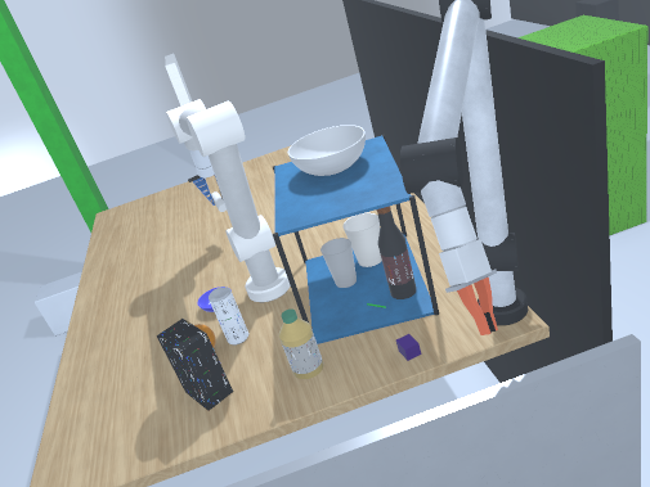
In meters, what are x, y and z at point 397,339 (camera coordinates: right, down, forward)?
(0.144, 0.194, 1.215)

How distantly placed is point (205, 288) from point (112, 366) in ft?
1.079

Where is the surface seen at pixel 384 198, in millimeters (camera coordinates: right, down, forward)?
(115, -87, 1186)

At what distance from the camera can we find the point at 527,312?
1.220 metres

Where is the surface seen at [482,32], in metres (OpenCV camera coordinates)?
(0.267, -0.359, 1.054)

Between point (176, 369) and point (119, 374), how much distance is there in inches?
10.20

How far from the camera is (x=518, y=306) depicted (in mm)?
1199

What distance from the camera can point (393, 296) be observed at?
137.4 cm

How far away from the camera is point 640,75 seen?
7.384 ft

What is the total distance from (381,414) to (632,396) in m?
1.158

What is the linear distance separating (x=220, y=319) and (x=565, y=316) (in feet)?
2.508

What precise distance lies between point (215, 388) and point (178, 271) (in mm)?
635

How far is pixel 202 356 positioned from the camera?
1.181 meters

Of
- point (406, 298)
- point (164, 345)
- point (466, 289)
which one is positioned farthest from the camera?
point (406, 298)

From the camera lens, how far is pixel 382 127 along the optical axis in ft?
7.712

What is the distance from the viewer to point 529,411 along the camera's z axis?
2.987 feet

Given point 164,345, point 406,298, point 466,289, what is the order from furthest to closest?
1. point 406,298
2. point 164,345
3. point 466,289

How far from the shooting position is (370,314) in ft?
4.422

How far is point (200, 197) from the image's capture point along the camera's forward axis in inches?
88.23

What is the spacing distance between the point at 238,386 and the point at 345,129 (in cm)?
62.9

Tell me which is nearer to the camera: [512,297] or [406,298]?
[512,297]
